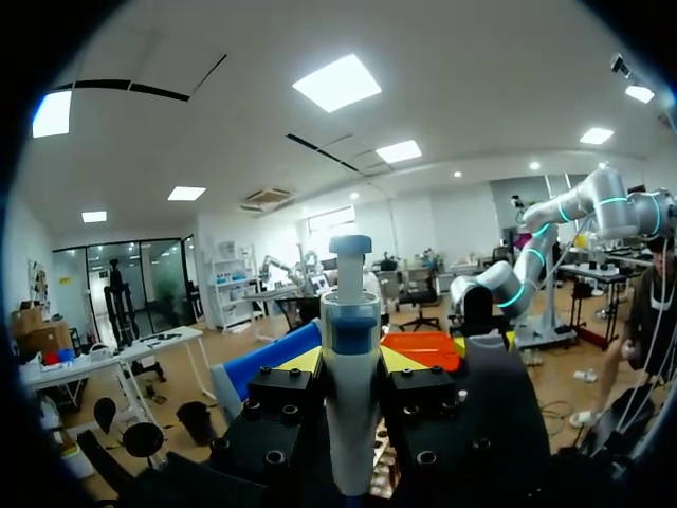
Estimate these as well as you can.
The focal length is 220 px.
What is the depth value of the spot at (268, 123)? [metres] Answer: About 1.89 meters.
What is the depth value of the spot at (366, 164)? [metres] Answer: About 3.52 meters.
What is the depth value of the spot at (337, 106)? [metres] Answer: About 1.75 meters.
What is the depth value of the spot at (278, 237)? [metres] Answer: About 6.04 meters.
What is the depth value of the spot at (436, 319)? [metres] Answer: About 2.99 meters.
